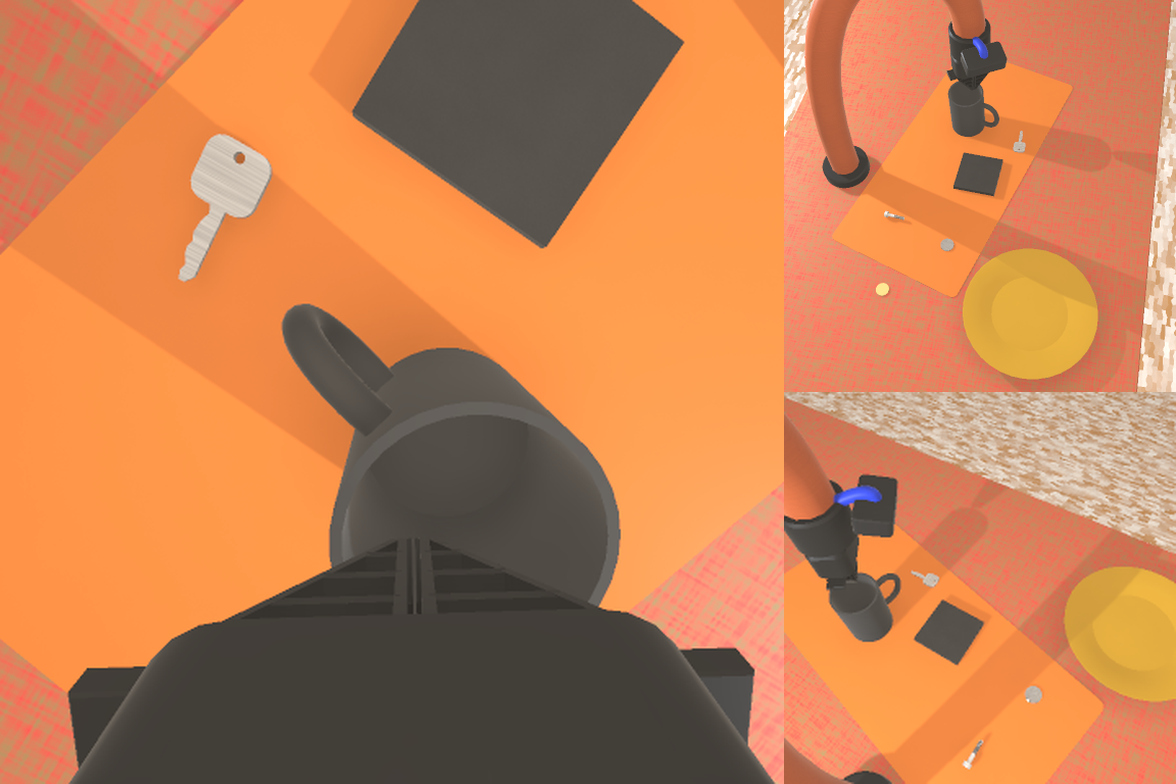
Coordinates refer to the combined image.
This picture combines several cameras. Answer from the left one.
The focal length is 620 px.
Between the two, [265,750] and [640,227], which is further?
[640,227]

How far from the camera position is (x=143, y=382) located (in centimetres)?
23.6

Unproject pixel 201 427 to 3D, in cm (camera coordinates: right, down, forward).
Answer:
(-7.1, 1.3, 24.0)

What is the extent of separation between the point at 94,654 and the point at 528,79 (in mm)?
272

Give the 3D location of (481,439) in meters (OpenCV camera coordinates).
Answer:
(0.034, 0.018, 0.235)

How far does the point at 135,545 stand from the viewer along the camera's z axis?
24.9 cm

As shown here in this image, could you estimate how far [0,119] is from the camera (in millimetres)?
220

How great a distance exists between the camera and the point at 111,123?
0.722 feet

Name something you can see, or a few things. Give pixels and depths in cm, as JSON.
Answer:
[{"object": "key", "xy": [225, 191], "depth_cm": 22.0}, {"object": "mug", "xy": [457, 461], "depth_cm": 23.7}, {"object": "tile", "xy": [517, 97], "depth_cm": 20.7}]

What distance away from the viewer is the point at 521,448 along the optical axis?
0.236 meters

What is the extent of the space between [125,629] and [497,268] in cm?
20.4

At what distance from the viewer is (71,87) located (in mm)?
218

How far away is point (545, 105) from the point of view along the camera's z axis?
20.7 centimetres

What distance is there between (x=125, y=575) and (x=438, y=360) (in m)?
0.153

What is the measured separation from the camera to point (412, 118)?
0.209 meters
